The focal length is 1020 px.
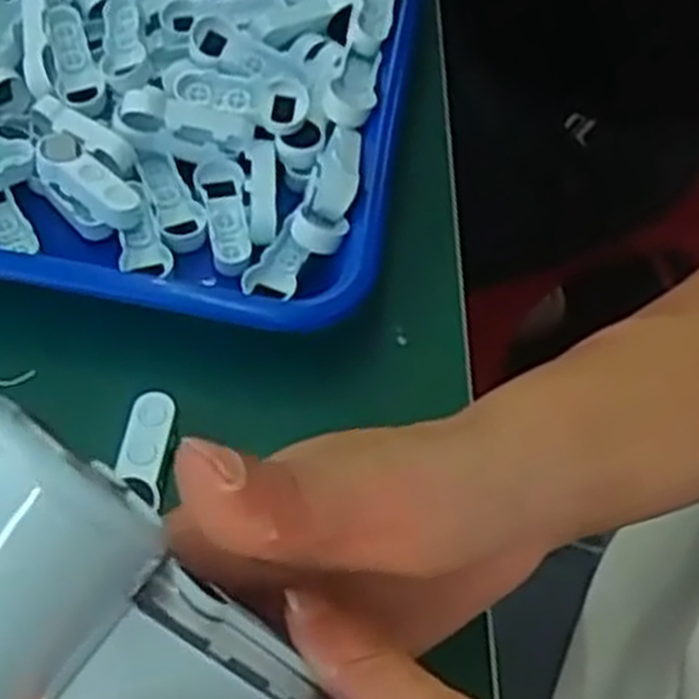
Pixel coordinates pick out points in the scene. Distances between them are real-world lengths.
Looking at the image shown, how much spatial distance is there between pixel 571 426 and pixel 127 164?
0.209 m

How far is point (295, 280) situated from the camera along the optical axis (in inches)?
14.61

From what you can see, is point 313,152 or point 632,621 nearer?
point 632,621

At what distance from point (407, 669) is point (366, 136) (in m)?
0.228

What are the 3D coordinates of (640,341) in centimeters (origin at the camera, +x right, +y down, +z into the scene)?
(7.9, -0.1, 29.6)

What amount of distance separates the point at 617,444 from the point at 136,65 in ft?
0.796

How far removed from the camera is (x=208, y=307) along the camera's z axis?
0.340 metres

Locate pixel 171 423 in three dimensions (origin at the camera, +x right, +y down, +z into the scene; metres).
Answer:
(-0.059, 0.025, 0.329)

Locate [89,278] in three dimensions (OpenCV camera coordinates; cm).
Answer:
(-8.8, -2.4, 33.9)

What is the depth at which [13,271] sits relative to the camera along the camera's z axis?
338 mm

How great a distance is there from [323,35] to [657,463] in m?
0.237

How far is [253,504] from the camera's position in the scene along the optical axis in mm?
200

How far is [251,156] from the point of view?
0.397 meters

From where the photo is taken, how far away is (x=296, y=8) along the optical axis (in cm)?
42.7

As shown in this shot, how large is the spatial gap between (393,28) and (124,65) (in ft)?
0.355

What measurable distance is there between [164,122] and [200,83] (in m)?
0.021

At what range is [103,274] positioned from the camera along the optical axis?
1.112ft

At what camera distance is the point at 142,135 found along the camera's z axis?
1.284 ft

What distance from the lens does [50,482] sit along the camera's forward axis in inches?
7.36
